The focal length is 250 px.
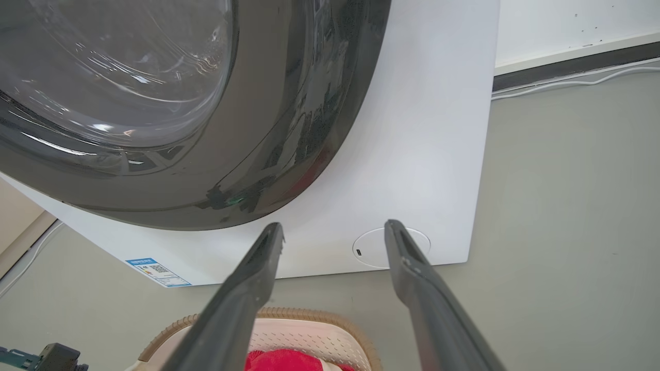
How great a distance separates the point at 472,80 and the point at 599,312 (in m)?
0.391

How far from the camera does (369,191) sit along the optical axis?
28.6cm

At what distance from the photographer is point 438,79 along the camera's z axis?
193 millimetres

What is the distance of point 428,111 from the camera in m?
0.213

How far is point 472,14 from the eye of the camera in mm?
163

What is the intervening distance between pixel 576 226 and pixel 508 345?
0.847 feet

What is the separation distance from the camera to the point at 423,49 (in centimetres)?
18.0

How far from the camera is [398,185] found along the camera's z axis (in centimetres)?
27.3

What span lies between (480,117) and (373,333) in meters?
0.333

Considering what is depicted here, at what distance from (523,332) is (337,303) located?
0.273 metres

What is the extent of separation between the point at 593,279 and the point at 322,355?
41.8 centimetres

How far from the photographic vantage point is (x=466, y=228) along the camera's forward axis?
31.7 cm

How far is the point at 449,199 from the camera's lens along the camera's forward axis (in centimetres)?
28.2

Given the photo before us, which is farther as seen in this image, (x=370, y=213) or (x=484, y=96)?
(x=370, y=213)

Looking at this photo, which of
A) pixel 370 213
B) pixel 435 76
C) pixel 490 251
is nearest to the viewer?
pixel 435 76

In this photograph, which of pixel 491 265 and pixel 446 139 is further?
pixel 491 265

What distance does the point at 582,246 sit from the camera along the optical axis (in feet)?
1.341

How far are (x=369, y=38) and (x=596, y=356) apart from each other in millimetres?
455

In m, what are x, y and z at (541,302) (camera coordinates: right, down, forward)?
(0.312, 0.144, 0.366)

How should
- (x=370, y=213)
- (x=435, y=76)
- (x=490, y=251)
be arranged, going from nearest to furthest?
(x=435, y=76), (x=370, y=213), (x=490, y=251)

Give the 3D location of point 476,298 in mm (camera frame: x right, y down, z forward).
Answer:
(228, 146, 395)

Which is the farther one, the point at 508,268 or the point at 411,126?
the point at 508,268

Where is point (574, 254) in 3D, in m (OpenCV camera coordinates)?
(0.399, 0.082, 0.403)
